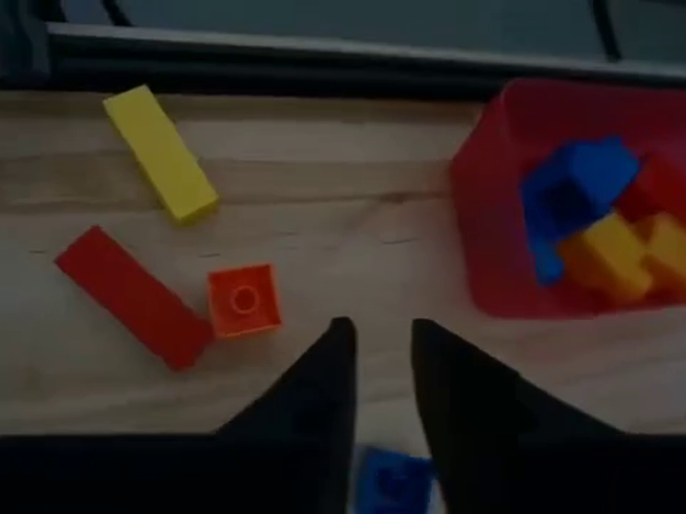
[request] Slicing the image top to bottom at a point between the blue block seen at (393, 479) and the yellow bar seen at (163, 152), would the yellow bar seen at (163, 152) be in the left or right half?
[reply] left
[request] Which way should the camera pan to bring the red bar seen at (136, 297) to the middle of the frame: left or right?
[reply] left
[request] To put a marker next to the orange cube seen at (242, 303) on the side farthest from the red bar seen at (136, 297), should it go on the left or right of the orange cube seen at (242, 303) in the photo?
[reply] right
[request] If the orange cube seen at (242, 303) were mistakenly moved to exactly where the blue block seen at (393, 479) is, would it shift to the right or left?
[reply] right
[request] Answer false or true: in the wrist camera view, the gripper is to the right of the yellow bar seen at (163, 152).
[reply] true
